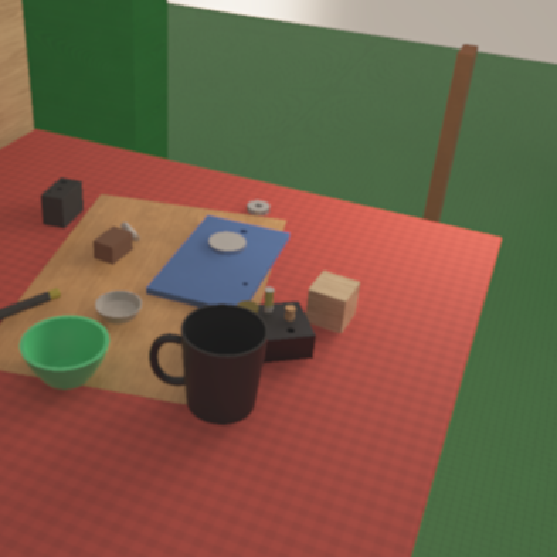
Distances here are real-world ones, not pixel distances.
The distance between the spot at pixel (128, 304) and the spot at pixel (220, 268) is 5.5 in.
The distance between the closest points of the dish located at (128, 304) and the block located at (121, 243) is 3.3 in.
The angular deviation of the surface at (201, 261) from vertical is 90°.
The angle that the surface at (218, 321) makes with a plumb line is 3°.
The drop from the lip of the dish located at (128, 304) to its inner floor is 0.4 in.
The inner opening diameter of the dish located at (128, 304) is 2.1 in.
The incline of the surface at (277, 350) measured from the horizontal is 90°.
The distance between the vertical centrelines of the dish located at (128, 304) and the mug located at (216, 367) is 7.8 in.
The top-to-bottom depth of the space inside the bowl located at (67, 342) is 1.7 in.
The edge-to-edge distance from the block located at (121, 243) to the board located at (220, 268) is 2.5 in.
